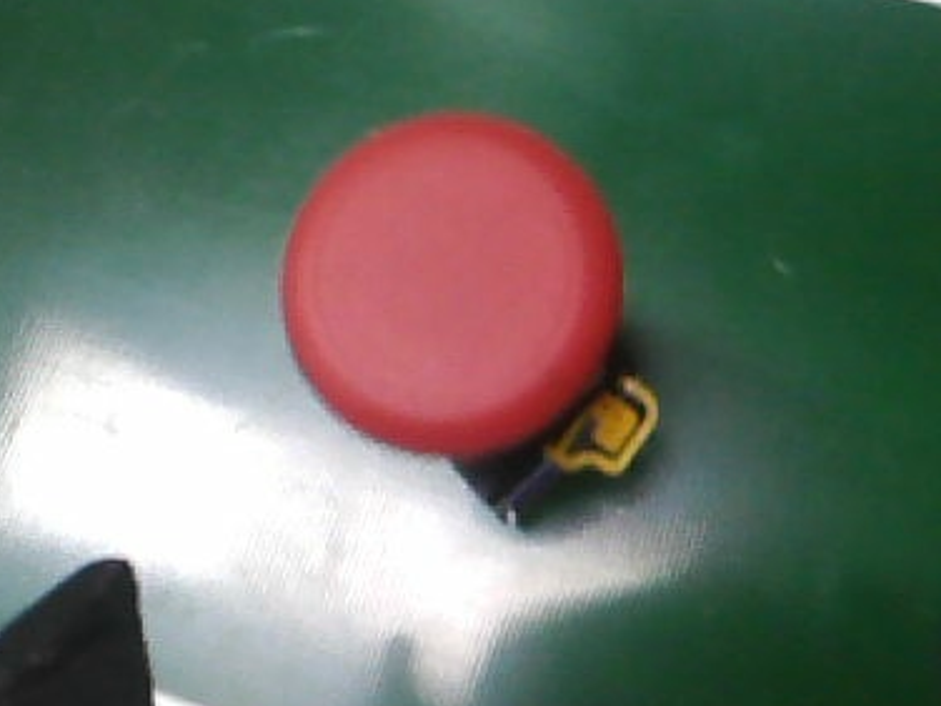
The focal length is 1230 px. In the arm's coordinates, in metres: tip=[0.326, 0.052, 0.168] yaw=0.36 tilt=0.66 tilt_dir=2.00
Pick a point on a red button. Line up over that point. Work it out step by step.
Red button: pixel (451, 271)
Going straight down, the gripper lands at: (593, 661)
Error right in the image ≈ -0.012 m
Error up in the image ≈ 0.039 m
Image right, in the arm's axes = (cos(yaw), sin(yaw)) = (cos(0.36), sin(0.36)) = (0.936, 0.352)
Image up, in the arm's axes = (-sin(yaw), cos(yaw)) = (-0.352, 0.936)
Move = error right × image right + error up × image up = -0.012 × (0.936, 0.352) + 0.039 × (-0.352, 0.936) = (-0.025, 0.032) m
New position = tip + move = (0.326, 0.052) + (-0.025, 0.032) = (0.301, 0.084) m
Distance to move = √((-0.025)² + 0.032²) = 0.041 m
Lined up before moving (within 0.02 m)? 0.041 ≥ 0.02, so no
